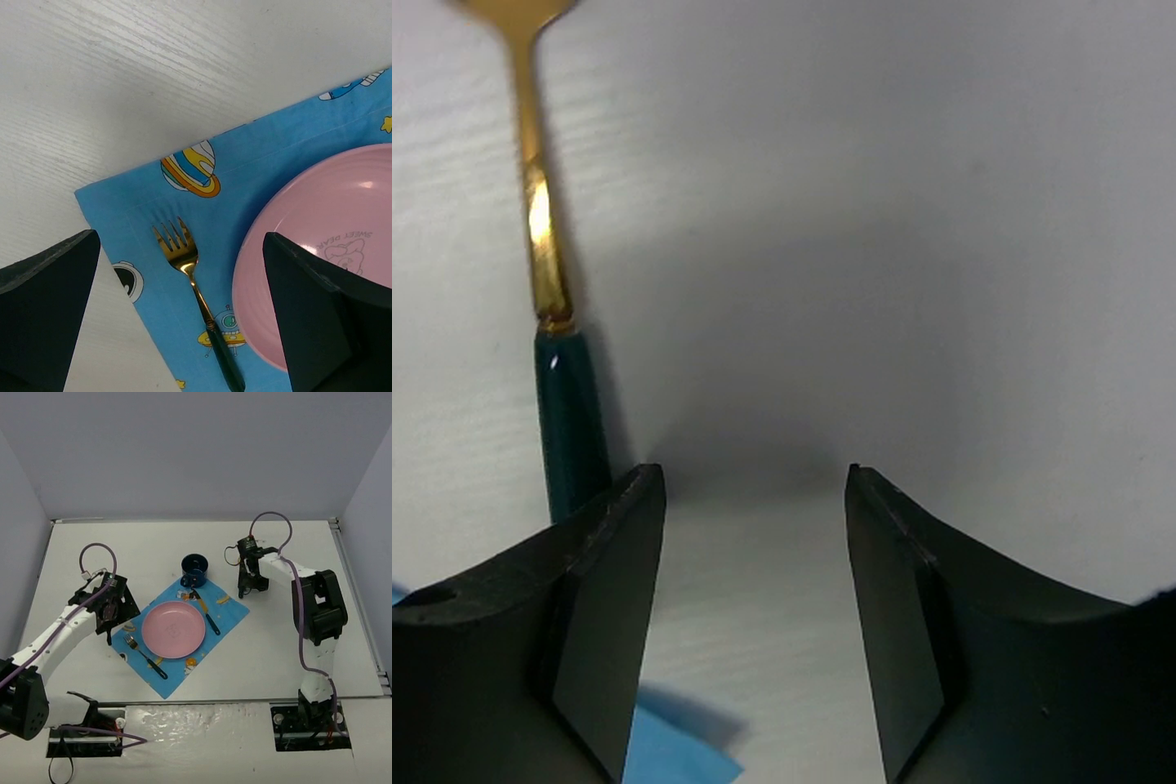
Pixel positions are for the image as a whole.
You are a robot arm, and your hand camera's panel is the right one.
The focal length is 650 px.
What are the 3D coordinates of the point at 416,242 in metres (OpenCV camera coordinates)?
(-0.073, -0.030, 0.124)

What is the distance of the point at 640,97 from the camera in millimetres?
121

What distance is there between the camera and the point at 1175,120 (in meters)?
0.136

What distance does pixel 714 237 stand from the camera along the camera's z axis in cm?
13.2

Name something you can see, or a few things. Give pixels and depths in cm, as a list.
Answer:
- green handle [554,385]: 13.5 cm

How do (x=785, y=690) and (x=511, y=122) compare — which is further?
(x=785, y=690)

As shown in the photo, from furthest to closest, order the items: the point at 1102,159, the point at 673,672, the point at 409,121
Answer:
the point at 673,672 > the point at 1102,159 > the point at 409,121

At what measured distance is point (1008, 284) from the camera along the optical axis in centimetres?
14.5

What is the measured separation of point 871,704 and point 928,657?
0.123m

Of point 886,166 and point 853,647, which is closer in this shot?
point 886,166

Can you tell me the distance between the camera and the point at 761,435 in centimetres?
15.0

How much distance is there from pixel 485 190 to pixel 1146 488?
6.76 inches

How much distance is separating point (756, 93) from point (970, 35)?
4.3cm

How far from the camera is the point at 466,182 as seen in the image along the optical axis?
122 mm

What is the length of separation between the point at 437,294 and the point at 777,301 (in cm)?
7.1

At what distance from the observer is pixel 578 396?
137 mm

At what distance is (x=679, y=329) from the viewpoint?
138 millimetres

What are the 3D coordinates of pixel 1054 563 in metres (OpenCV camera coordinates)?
(0.072, 0.046, 0.175)
